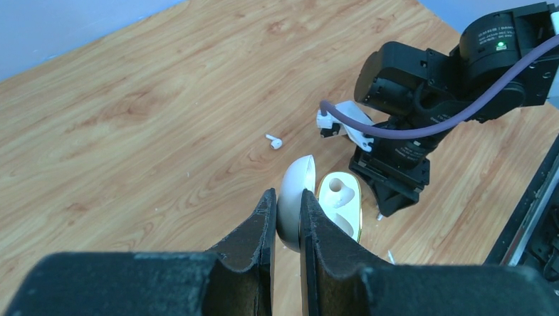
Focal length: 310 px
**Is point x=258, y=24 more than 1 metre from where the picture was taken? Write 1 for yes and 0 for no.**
0

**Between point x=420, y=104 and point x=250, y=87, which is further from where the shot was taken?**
point x=250, y=87

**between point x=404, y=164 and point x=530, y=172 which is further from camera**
point x=530, y=172

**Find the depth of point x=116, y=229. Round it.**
0.41 metres

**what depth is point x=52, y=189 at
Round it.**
0.42 metres

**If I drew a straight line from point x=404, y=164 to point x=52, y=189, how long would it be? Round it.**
0.46 metres

